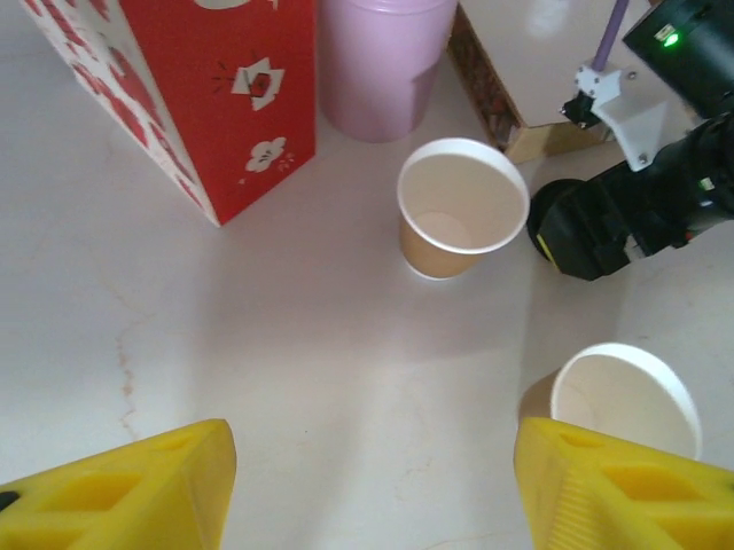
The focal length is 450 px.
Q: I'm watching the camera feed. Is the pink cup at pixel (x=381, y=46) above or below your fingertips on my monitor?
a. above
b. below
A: a. above
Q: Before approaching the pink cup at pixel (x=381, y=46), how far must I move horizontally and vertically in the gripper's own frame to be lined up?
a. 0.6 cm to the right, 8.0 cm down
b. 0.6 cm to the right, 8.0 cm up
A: b. 0.6 cm to the right, 8.0 cm up
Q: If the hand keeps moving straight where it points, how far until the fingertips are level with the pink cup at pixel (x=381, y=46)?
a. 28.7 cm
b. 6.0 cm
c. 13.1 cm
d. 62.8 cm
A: a. 28.7 cm
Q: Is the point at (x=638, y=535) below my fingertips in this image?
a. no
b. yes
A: b. yes
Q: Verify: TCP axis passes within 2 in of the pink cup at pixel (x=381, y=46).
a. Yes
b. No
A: b. No
